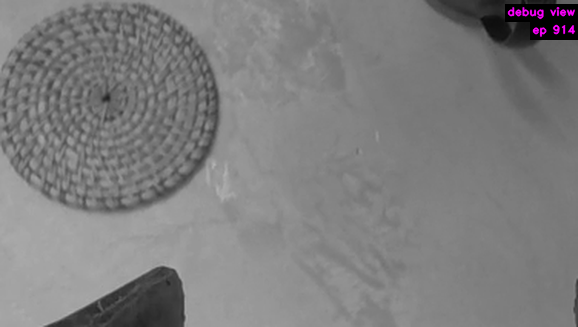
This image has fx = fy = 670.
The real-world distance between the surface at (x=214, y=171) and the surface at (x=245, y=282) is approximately two inches.
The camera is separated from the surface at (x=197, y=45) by fourteen inches.
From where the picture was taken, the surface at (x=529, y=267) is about thirteen inches away.
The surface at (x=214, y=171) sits fourteen inches from the camera.
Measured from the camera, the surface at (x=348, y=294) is thirteen inches away.
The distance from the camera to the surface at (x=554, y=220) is thirteen inches.
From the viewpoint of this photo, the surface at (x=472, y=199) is fourteen inches away.
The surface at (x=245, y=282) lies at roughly thirteen inches from the camera.
